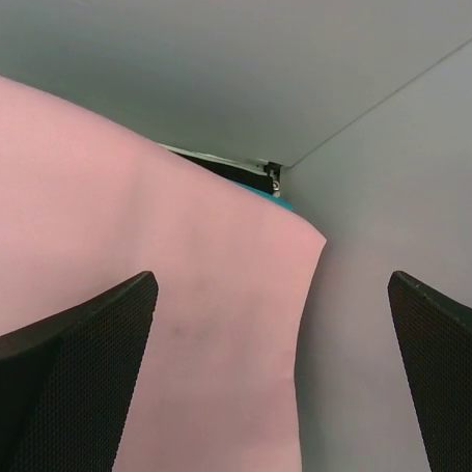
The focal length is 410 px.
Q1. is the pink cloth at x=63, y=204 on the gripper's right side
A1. No.

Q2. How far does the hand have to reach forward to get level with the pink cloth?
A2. About 5.1 centimetres.

